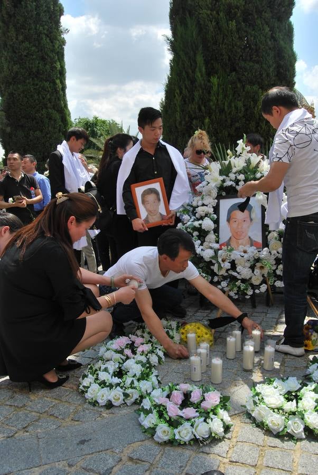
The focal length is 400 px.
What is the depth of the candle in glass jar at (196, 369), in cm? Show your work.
Opposite edges: (195, 354), (196, 381)
Real size ≈ 20.5 cm
Size in pixels = √((196 − 195)² + (381 − 354)²) = 27 px
Depth = focal length × real size / size in pixels = 400 × 20.5 / 27 = 303.7 cm
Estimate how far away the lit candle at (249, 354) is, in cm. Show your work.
Opposite edges: (248, 341), (248, 371)
Real size ≈ 23.9 cm
Size in pixels = 371 − 341 = 30 px
Depth = focal length × real size / size in pixels = 400 × 23.9 / 30 = 318.7 cm
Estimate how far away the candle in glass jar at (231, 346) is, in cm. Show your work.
Opposite edges: (231, 335), (230, 359)
Real size ≈ 20.2 cm
Size in pixels = √((231 − 230)² + (359 − 335)²) = 24 px
Depth = focal length × real size / size in pixels = 400 × 20.2 / 24 = 336.7 cm
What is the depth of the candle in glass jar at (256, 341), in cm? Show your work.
Opposite edges: (256, 328), (256, 352)
Real size ≈ 20.5 cm
Size in pixels = 352 − 328 = 24 px
Depth = focal length × real size / size in pixels = 400 × 20.5 / 24 = 341.7 cm
